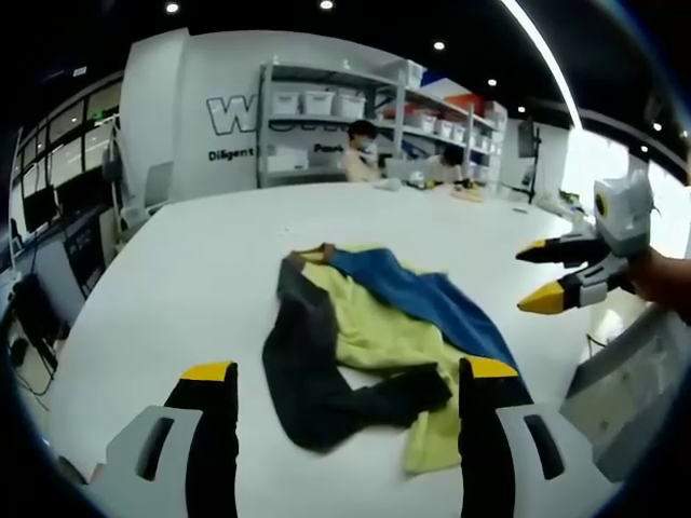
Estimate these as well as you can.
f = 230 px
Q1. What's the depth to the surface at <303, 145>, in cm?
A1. around 247.5 cm

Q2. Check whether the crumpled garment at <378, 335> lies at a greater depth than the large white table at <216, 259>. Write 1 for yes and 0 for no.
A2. 0

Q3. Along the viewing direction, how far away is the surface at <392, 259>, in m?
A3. around 0.339 m

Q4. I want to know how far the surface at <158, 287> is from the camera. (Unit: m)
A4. around 0.283 m

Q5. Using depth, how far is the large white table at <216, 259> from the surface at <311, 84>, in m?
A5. around 2.728 m

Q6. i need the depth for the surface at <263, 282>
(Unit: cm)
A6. around 33.2 cm

